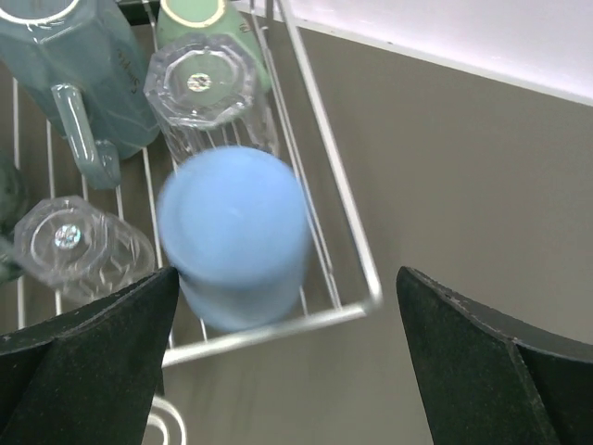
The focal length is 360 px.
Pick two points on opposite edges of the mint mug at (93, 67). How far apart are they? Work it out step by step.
Real size ≈ 7.3 cm
Opposite edges: (40, 106), (134, 39)
Apparent size = √((134 - 40)² + (106 - 39)²) = 115 px
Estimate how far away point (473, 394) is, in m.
0.088
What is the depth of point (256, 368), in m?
0.289
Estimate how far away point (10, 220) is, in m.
0.242
